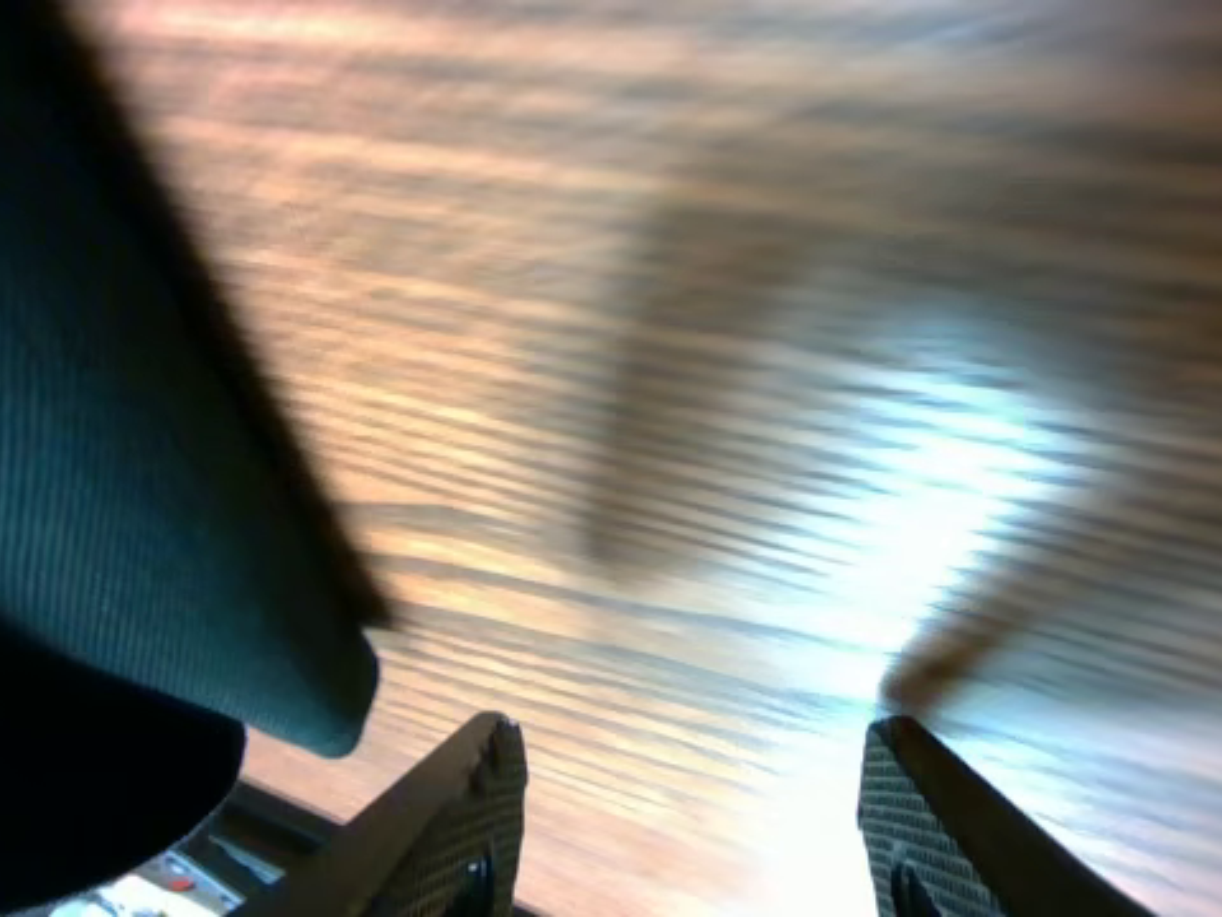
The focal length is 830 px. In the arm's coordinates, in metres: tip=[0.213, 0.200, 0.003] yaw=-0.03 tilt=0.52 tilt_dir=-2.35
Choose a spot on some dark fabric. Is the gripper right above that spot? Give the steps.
Dark fabric: pixel (100, 495)
Spot straight below the gripper: (729, 661)
Gap right in the image ≈ -0.066 m
Gap up in the image ≈ 0.025 m
Image right, in the arm's axes = (cos(yaw), sin(yaw)) = (cos(-0.03), sin(-0.03)) = (1.000, -0.030)
Image up, in the arm's axes = (-sin(yaw), cos(yaw)) = (0.030, 1.000)
Move = gap right * image right + gap up * image up = -0.066 * (1.000, -0.030) + 0.025 * (0.030, 1.000) = (-0.065, 0.027) m
Goal = tip + move = (0.213, 0.200) + (-0.065, 0.027) = (0.148, 0.227) m
Length of the move = sqrt((-0.065)^2 + 0.027^2) = 0.070 m
Lined up (within 0.02 m)? 0.070 >= 0.02, so no
